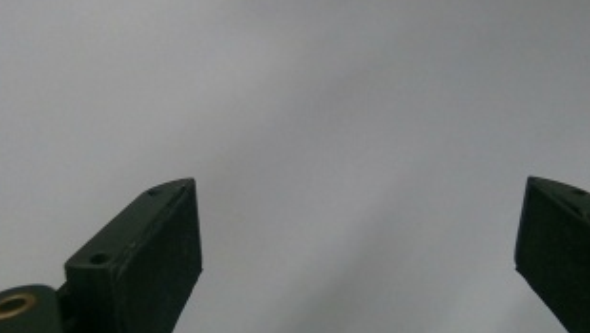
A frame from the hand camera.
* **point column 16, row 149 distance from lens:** 22 cm
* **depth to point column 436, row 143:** 19 cm
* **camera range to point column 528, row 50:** 21 cm
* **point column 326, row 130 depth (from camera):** 20 cm
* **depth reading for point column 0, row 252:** 19 cm
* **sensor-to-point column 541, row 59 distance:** 20 cm
